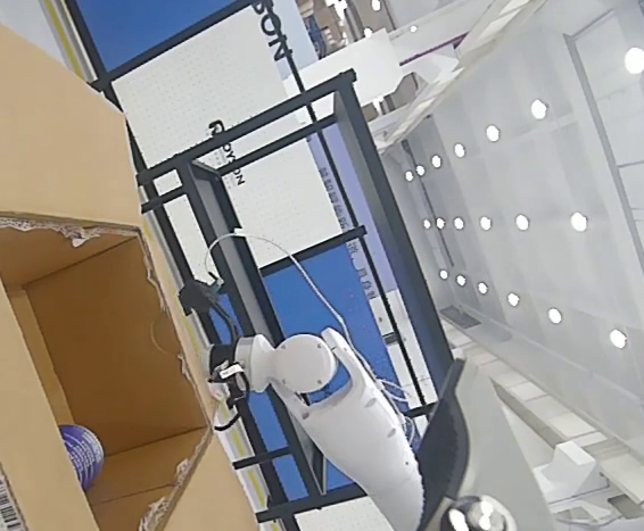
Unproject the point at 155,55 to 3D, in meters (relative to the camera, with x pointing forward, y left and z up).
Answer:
(3.221, 0.962, 1.238)

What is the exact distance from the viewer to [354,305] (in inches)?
131.60

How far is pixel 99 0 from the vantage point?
10.467ft

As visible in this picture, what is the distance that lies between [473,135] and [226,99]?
4.09 metres

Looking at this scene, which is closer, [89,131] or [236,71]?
[89,131]

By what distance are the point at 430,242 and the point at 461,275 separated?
52.6 centimetres

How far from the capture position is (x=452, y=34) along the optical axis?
553.8 cm

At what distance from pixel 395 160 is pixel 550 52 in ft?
6.24

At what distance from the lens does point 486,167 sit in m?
6.73

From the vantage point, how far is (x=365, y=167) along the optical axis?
3.673 feet

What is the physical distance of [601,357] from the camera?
6.24 metres

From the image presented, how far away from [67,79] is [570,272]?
642.1 cm

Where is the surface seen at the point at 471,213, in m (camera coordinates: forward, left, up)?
(6.862, -1.655, 0.569)

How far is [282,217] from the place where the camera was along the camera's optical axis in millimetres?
3325

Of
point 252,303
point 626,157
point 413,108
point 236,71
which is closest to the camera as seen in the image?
point 252,303

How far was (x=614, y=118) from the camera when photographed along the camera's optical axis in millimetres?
5244

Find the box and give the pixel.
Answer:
[26,326]

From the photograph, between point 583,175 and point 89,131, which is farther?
point 583,175
